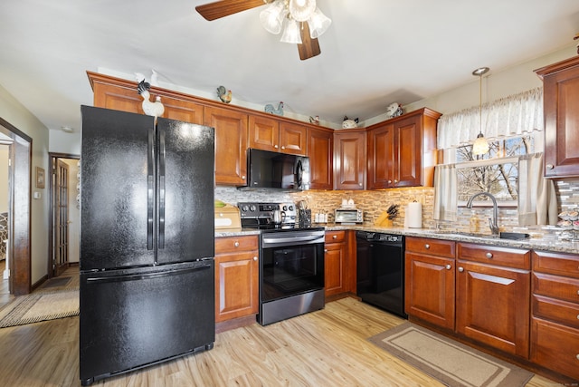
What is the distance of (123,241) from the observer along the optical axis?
5.90ft

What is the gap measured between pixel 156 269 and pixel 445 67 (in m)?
3.10

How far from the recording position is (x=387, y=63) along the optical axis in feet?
7.98

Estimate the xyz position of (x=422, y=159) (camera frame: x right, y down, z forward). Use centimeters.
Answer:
(152, -38, 294)

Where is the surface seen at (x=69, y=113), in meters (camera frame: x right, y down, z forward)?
(-3.11, -1.12, 3.64)

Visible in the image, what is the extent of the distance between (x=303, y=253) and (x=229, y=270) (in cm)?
83

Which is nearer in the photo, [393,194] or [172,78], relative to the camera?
[172,78]

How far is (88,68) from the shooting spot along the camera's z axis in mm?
2486

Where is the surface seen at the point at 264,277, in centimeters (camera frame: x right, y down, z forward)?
(-25, 84, 256)

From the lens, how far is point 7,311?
292 centimetres

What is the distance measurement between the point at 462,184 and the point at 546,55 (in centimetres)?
130

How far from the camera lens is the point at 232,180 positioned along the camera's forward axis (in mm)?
2836

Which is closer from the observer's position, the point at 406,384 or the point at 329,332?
the point at 406,384

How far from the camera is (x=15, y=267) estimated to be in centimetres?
345

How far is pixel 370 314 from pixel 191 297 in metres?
1.89

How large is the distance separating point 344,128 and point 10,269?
4.93 meters

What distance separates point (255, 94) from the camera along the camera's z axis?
3.12 meters

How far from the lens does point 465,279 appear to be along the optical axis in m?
2.19

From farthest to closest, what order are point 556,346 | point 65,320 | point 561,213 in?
1. point 65,320
2. point 561,213
3. point 556,346

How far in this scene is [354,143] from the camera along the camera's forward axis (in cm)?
364

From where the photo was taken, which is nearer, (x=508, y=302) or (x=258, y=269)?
(x=508, y=302)

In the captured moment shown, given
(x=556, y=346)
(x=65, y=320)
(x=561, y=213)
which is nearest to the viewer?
(x=556, y=346)

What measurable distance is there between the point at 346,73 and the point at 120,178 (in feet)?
7.34
